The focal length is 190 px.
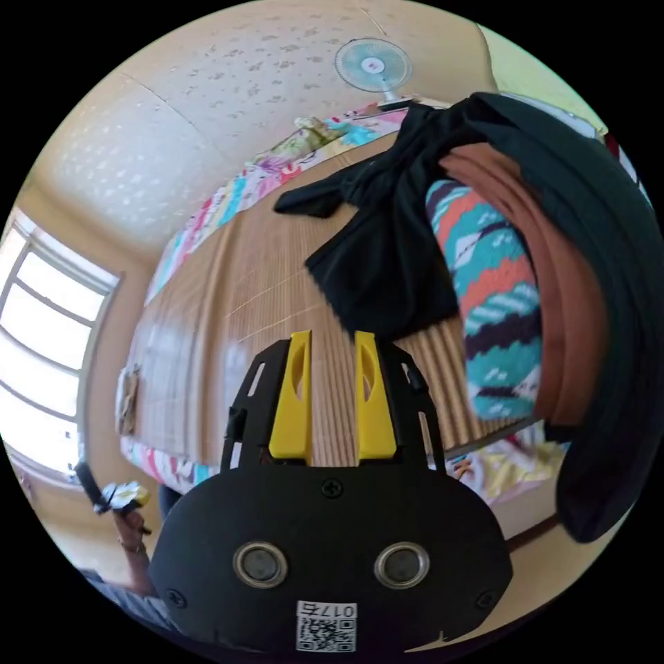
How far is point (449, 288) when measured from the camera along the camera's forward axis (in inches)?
9.54

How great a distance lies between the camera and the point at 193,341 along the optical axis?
47.5cm

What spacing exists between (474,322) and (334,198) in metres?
0.451

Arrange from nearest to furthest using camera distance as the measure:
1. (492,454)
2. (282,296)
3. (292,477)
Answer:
(292,477) < (492,454) < (282,296)

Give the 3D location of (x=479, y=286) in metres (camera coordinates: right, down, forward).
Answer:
(0.156, -0.056, 0.169)

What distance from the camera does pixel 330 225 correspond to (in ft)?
1.325

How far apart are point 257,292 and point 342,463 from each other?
1.268 ft

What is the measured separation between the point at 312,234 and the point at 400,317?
11.94 inches

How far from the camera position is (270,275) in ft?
1.400

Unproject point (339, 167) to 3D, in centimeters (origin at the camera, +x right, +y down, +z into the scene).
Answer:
(2.1, -58.5, 51.0)

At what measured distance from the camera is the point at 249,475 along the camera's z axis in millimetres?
46

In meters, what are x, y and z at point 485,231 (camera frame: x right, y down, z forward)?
(0.166, -0.117, 0.153)

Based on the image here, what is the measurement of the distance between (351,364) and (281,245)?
0.364 meters

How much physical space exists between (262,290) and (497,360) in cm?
44.2

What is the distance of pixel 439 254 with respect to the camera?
25.9 centimetres

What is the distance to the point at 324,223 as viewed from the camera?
0.416m

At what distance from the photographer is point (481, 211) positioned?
154mm

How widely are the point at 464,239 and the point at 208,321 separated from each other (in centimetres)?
58.0

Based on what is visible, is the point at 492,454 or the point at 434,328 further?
the point at 434,328

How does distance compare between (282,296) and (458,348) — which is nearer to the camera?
(458,348)

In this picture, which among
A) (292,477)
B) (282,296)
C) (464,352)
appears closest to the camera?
(292,477)

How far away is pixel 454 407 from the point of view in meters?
0.204

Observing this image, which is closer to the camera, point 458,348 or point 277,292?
point 458,348
